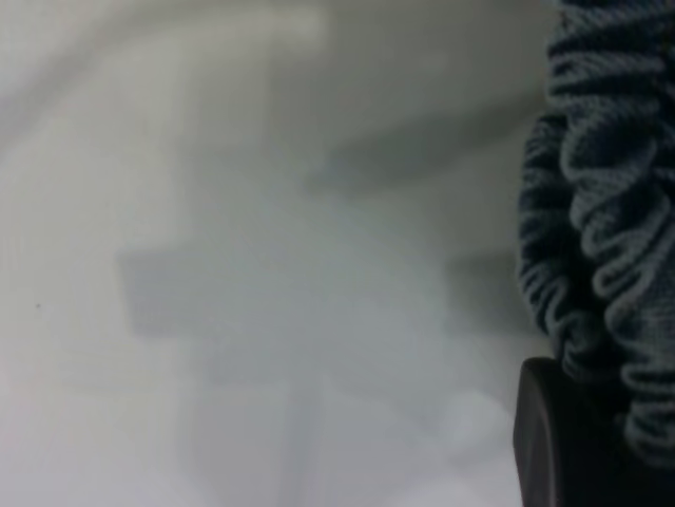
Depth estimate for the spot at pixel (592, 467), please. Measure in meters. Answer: Somewhere near 0.091 m.
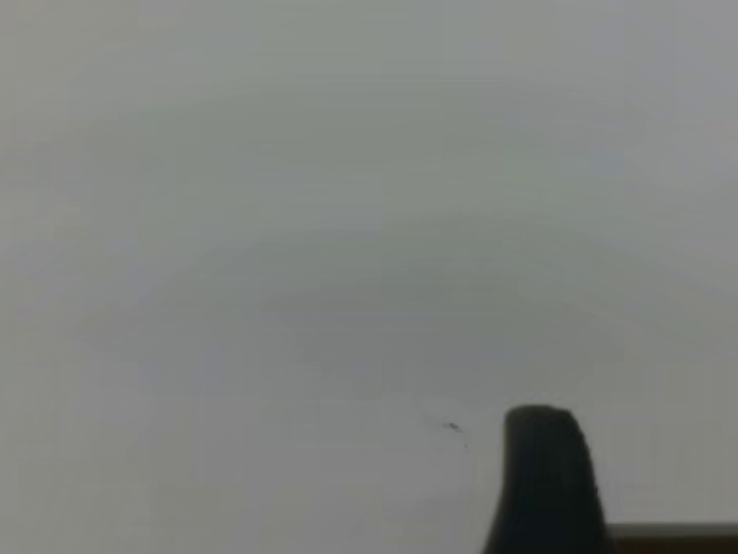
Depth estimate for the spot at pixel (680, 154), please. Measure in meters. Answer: Somewhere near 0.430 m.
